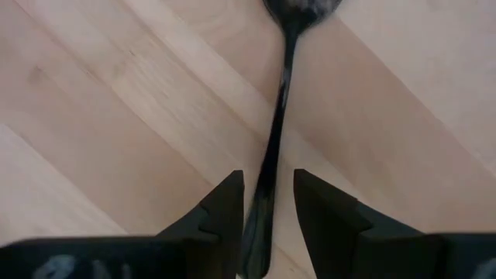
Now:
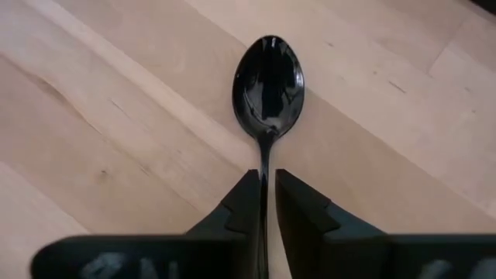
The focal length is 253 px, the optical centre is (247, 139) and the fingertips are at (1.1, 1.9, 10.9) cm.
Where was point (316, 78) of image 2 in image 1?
out of view
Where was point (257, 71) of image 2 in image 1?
out of view
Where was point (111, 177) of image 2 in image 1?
[46, 77]
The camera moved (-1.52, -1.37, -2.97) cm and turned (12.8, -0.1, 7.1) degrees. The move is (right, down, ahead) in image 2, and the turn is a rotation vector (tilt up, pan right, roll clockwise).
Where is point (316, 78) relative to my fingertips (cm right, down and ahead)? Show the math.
In image 1: out of view, so can't triangulate
Depth by eye ~ 15.7 cm
Right of the camera = (x - centre x) * depth / focal length = (316 - 247) * 15.7 / 253 = 4.3 cm
Down from the camera = (y - centre y) * depth / focal length = (78 - 139) * 15.7 / 253 = -3.8 cm
Offset = (right, down, depth) - fingertips = (4.3, -3.8, 15.7) - (1.1, 1.9, 10.9) = (3.2, -5.7, 4.8) cm
Is that point where the fingertips would close? no
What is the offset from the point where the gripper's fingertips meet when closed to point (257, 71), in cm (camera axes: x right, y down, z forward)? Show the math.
In image 1: out of view, so can't triangulate
Depth by eye ~ 13.3 cm
Right of the camera = (x - centre x) * depth / focal length = (257 - 247) * 13.3 / 253 = 0.5 cm
Down from the camera = (y - centre y) * depth / focal length = (71 - 139) * 13.3 / 253 = -3.6 cm
Offset = (right, down, depth) - fingertips = (0.5, -3.6, 13.3) - (1.1, 1.9, 10.9) = (-0.6, -5.5, 2.4) cm
Is that point where the fingertips would close? no
